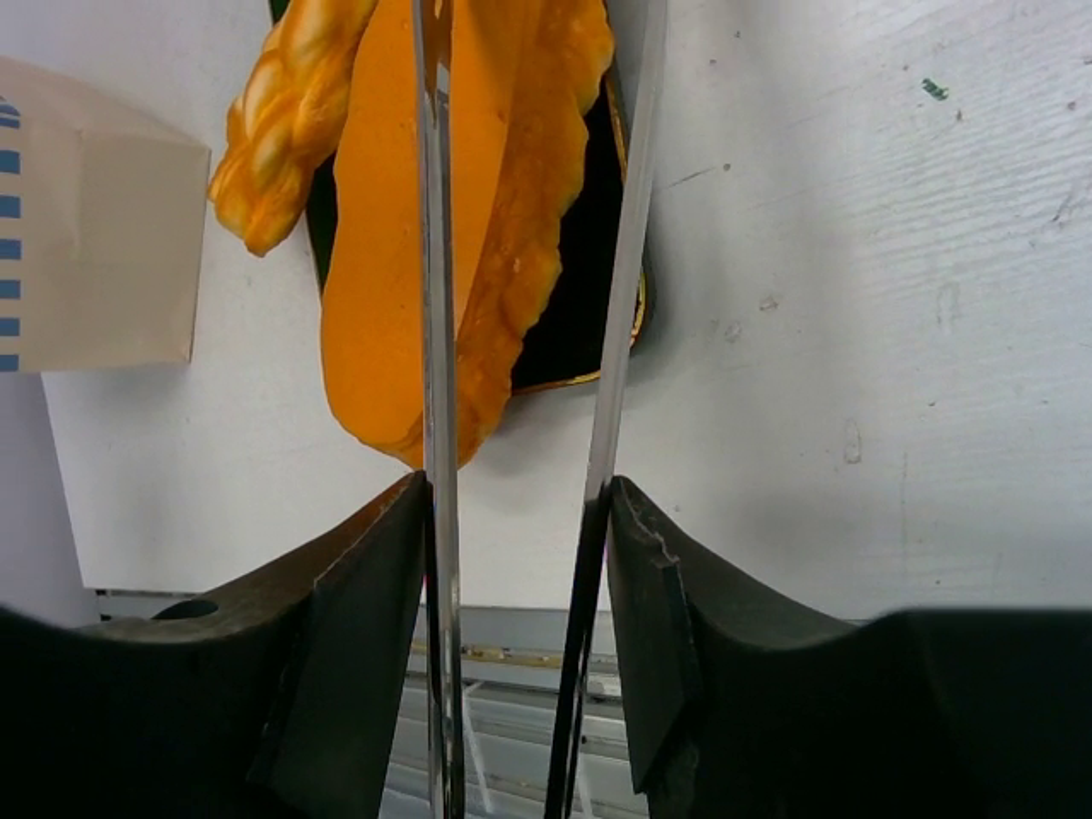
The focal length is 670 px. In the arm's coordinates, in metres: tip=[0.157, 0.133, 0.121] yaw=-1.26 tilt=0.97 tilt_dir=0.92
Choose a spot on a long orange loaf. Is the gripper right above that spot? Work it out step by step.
Long orange loaf: pixel (504, 205)
Going straight down, the gripper lands at: (730, 433)
Offset right in the image ~ -0.051 m
Offset up in the image ~ 0.074 m
Image right, in the arm's axes = (cos(yaw), sin(yaw)) = (cos(-1.26), sin(-1.26)) = (0.306, -0.952)
Image up, in the arm's axes = (-sin(yaw), cos(yaw)) = (0.952, 0.306)
Move = offset right * image right + offset up * image up = -0.051 * (0.306, -0.952) + 0.074 * (0.952, 0.306) = (0.055, 0.071) m
New position = tip + move = (0.157, 0.133) + (0.055, 0.071) = (0.212, 0.204) m
Length of the move = sqrt(0.055**2 + 0.071**2) = 0.090 m
Lined up (within 0.02 m)? 0.090 >= 0.02, so no
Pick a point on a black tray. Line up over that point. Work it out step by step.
Black tray: pixel (580, 307)
Going straight down, the gripper lands at: (730, 433)
Offset right in the image ~ -0.052 m
Offset up in the image ~ 0.043 m
Image right, in the arm's axes = (cos(yaw), sin(yaw)) = (cos(-1.26), sin(-1.26)) = (0.306, -0.952)
Image up, in the arm's axes = (-sin(yaw), cos(yaw)) = (0.952, 0.306)
Move = offset right * image right + offset up * image up = -0.052 * (0.306, -0.952) + 0.043 * (0.952, 0.306) = (0.025, 0.063) m
New position = tip + move = (0.157, 0.133) + (0.025, 0.063) = (0.182, 0.196) m
Length of the move = sqrt(0.025**2 + 0.063**2) = 0.068 m
Lined up before moving (within 0.02 m)? 0.068 >= 0.02, so no
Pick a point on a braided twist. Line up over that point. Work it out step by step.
Braided twist: pixel (282, 120)
Going straight down, the gripper lands at: (730, 433)
Offset right in the image ~ -0.190 m
Offset up in the image ~ 0.125 m
Image right, in the arm's axes = (cos(yaw), sin(yaw)) = (cos(-1.26), sin(-1.26)) = (0.306, -0.952)
Image up, in the arm's axes = (-sin(yaw), cos(yaw)) = (0.952, 0.306)
Move = offset right * image right + offset up * image up = -0.190 * (0.306, -0.952) + 0.125 * (0.952, 0.306) = (0.061, 0.219) m
New position = tip + move = (0.157, 0.133) + (0.061, 0.219) = (0.218, 0.352) m
Length of the move = sqrt(0.061**2 + 0.219**2) = 0.227 m
Lined up before moving (within 0.02 m)? 0.227 >= 0.02, so no
